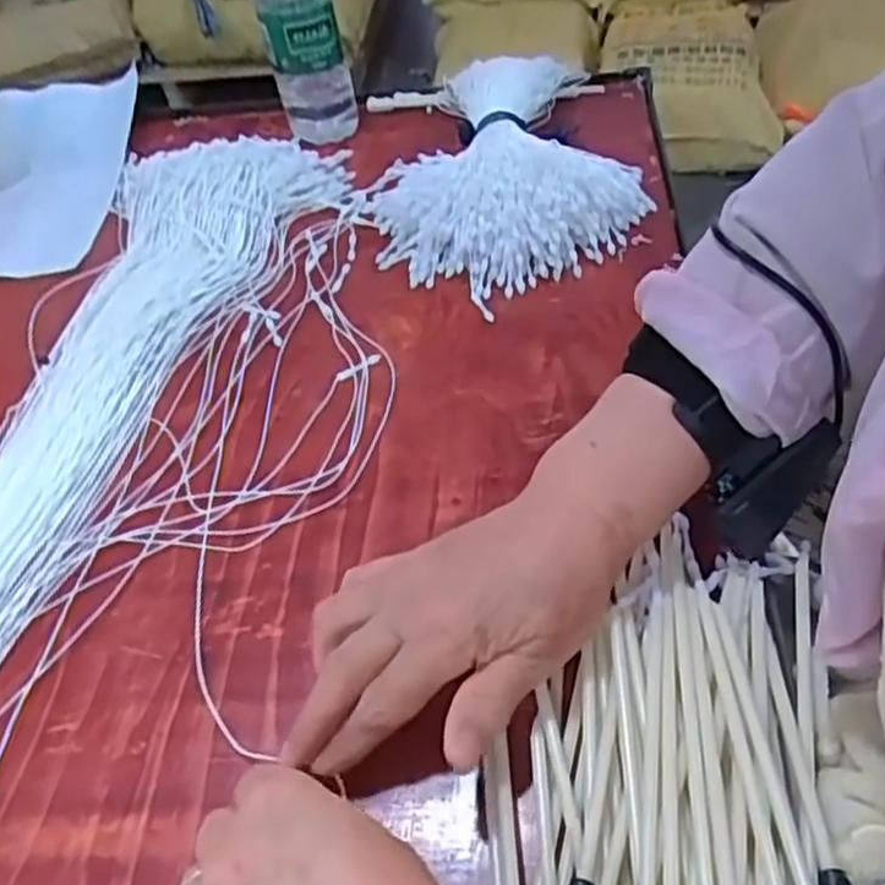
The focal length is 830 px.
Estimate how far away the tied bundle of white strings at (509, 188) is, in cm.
63.8
